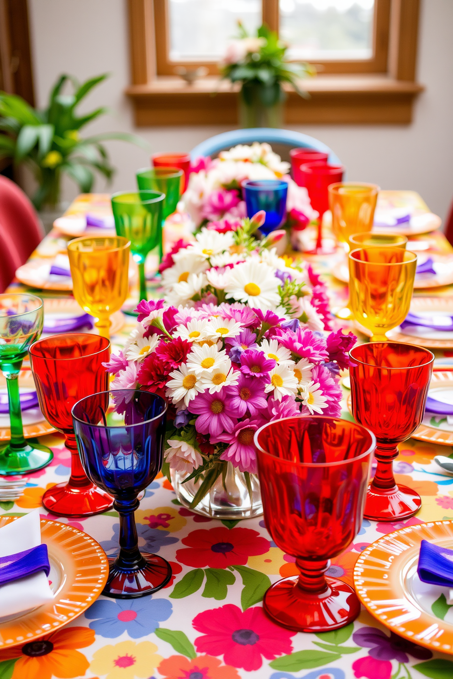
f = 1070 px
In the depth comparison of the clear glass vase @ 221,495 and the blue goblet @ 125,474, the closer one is the blue goblet.
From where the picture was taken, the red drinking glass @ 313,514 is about eight hundred seventy-nine millimetres away.
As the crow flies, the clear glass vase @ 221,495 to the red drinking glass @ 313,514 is two hundred nineteen millimetres.
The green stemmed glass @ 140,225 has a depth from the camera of one thousand five hundred eighty-five millimetres.
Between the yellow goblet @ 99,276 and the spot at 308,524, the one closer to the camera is the spot at 308,524.
